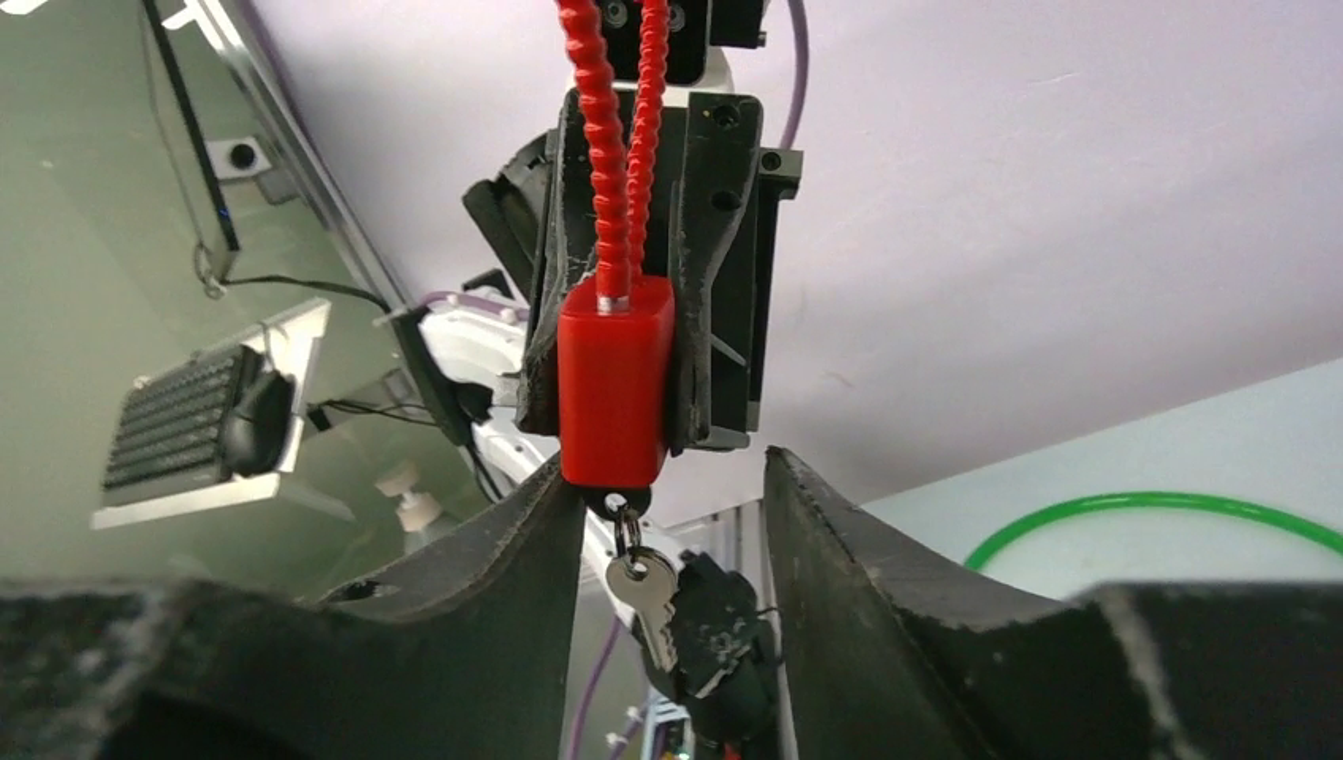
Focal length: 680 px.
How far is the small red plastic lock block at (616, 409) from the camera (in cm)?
11.9
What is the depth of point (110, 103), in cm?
76.1
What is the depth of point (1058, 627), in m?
0.035
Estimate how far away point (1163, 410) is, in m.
0.731
